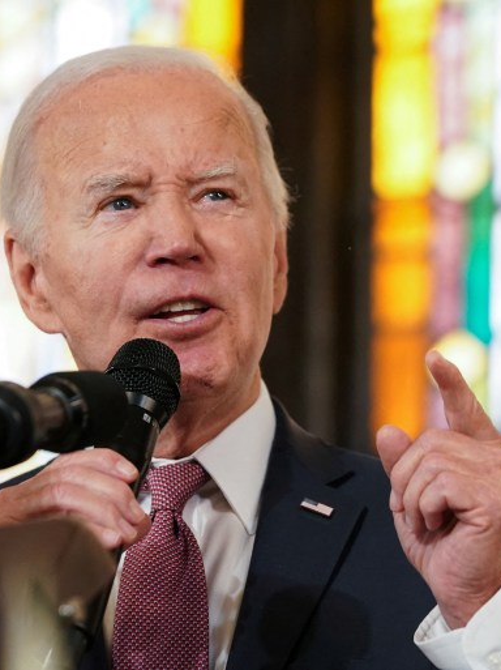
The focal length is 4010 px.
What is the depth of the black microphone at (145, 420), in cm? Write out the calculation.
Opposite edges: (125, 342), (138, 492)
Physical size across the view ≈ 17.7 cm
Size in the image = √((138 - 125)² + (492 - 342)²) = 151 px
Distance = focal length · physical size / size in the image = 4010 · 17.7 / 151 = 470.0 cm
